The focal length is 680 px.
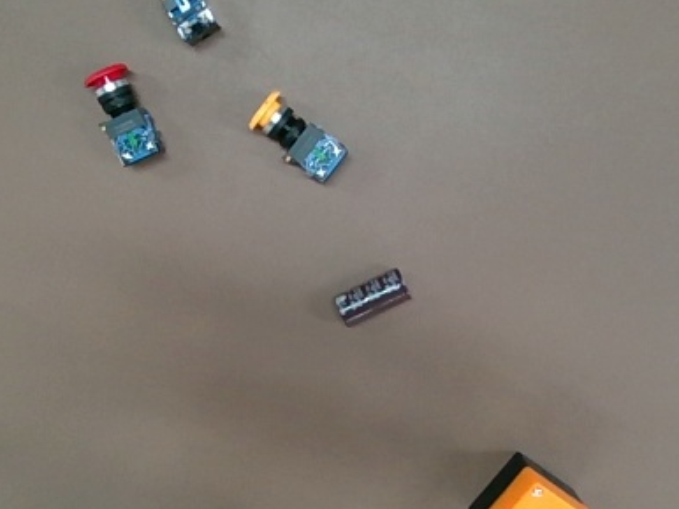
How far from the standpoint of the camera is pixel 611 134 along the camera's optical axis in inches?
22.93

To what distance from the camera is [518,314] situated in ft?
1.985

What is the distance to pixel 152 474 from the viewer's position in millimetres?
630

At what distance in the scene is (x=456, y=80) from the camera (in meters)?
0.576

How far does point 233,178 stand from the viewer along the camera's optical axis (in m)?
0.588

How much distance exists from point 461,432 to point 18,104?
487 millimetres

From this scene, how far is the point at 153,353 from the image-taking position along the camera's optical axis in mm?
612

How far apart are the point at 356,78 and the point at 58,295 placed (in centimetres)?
32.5

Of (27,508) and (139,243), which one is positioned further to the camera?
(27,508)

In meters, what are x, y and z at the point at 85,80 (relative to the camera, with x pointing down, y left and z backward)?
(-0.147, 0.216, -0.576)

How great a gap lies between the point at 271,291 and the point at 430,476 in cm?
22.8

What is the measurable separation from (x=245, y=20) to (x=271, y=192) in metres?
0.142

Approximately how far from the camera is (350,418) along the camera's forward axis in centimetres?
62.0

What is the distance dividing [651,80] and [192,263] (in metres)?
0.413

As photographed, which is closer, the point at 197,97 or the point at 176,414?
the point at 197,97

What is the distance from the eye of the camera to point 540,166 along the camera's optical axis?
58.6 cm

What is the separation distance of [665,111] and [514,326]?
0.706 ft

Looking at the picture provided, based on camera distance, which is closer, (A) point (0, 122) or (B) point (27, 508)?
(A) point (0, 122)

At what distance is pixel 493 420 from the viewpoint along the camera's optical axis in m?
0.620

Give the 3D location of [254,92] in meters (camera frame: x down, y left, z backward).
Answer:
(-0.135, 0.072, -0.578)

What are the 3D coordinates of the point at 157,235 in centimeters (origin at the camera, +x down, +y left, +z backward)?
(-1.7, 16.1, -59.6)
